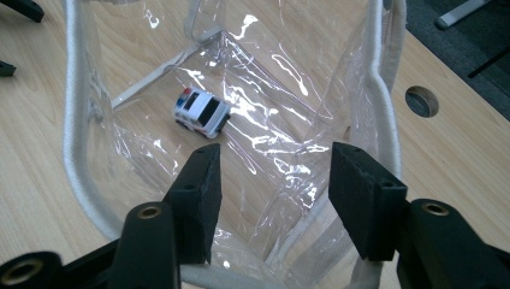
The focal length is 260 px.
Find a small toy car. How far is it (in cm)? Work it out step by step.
Position in the image: (201, 111)
Edges: (177, 102), (225, 122)
Apparent span = sqrt((225 - 177)**2 + (122 - 102)**2) = 52 px
Real span ~ 5.3 cm
Distance = focal length * real span / apparent span = 260 * 5.3 / 52 = 26.5 cm
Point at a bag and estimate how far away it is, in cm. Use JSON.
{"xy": [292, 59], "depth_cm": 34.4}
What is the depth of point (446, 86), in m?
0.362
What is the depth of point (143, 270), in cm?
4.8
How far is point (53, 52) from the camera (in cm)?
31.0
